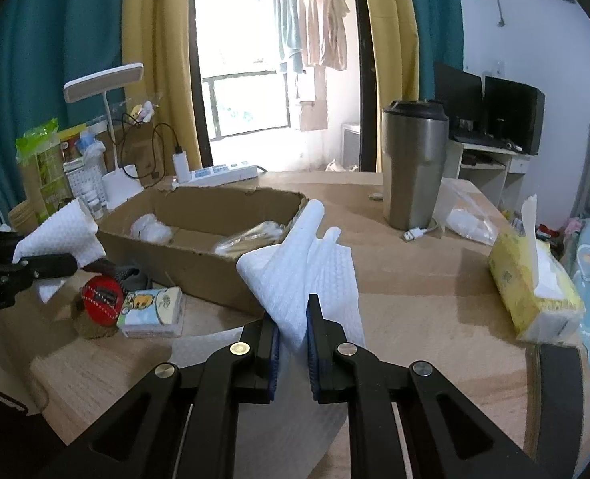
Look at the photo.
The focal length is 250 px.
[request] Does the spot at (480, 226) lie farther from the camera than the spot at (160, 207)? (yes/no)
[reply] No
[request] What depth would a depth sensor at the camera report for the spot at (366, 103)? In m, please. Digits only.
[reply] 1.048
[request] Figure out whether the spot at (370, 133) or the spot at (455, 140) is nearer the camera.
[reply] spot at (455, 140)
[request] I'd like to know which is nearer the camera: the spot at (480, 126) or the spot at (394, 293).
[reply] spot at (394, 293)
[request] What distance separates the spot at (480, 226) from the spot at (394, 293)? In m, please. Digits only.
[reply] 0.176
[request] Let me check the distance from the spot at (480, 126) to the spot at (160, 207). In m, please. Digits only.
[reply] 1.776
